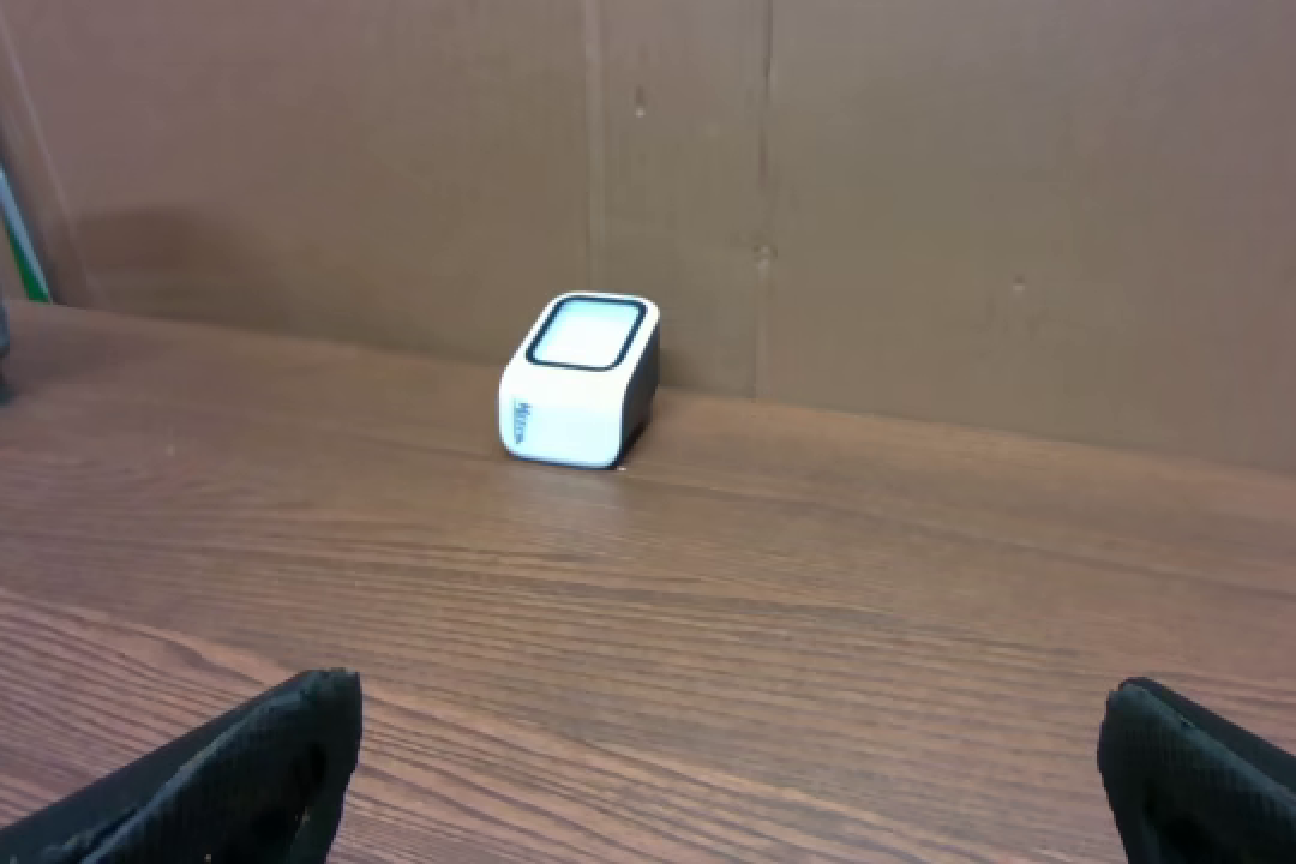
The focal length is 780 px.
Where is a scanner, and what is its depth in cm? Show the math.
Position in the image: (584, 380)
Edge pixels: (505, 367), (657, 389)
Apparent size = √((657 - 505)² + (389 - 367)²) = 154 px
Physical size ≈ 10.9 cm
Depth = focal length × physical size / apparent size = 780 × 10.9 / 154 = 55.2 cm
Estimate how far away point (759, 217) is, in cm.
59.3
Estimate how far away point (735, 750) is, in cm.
32.0
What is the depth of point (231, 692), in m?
0.34
